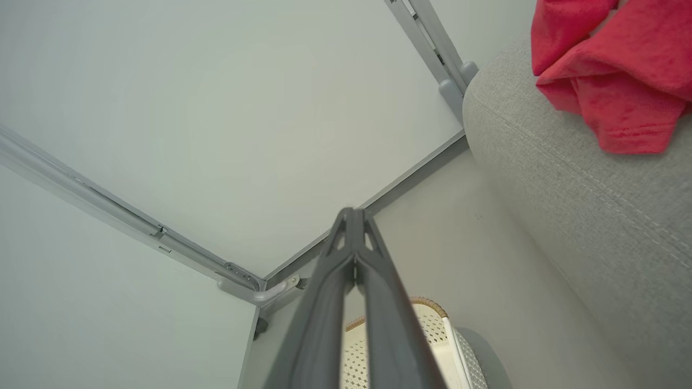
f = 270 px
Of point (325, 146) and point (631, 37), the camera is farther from point (325, 146).
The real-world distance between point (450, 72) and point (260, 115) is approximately 52cm.
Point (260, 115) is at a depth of 72cm.
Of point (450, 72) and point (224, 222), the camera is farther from point (224, 222).
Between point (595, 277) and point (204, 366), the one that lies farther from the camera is point (204, 366).
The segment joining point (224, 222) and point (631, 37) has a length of 98cm.
